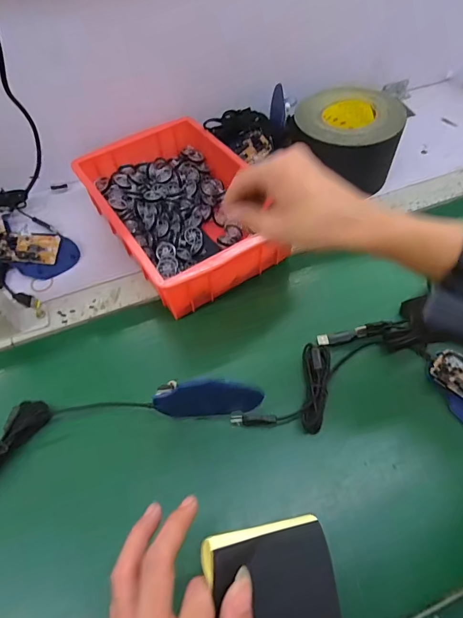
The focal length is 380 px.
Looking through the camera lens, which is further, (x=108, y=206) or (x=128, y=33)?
(x=128, y=33)

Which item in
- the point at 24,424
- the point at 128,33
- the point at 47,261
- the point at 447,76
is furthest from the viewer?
the point at 447,76

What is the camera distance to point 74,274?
1.763 ft

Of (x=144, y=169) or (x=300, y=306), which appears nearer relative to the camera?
(x=300, y=306)

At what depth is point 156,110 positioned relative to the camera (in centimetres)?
74.0

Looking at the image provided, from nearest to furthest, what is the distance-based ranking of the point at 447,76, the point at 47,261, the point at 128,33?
the point at 47,261 → the point at 128,33 → the point at 447,76

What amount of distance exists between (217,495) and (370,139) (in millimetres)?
489

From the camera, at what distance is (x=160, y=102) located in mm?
739

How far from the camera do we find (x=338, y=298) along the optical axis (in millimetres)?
473

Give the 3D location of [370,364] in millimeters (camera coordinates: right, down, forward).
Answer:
(161, 64, 439)

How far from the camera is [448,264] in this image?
0.285 metres

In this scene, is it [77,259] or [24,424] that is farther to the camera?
[77,259]

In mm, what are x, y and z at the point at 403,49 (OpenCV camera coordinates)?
(331, -498, 730)

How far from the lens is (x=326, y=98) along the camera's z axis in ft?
1.828

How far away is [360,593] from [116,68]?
83.2 centimetres

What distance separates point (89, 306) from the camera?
504 mm

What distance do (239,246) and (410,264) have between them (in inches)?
7.62

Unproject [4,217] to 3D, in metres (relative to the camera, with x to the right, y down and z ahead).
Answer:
(-0.346, -0.140, 0.577)

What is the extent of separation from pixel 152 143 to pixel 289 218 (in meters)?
0.378

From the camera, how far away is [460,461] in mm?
385

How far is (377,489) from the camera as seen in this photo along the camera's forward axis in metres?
0.369

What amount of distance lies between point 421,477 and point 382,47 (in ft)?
2.490

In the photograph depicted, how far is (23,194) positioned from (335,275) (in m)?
0.479
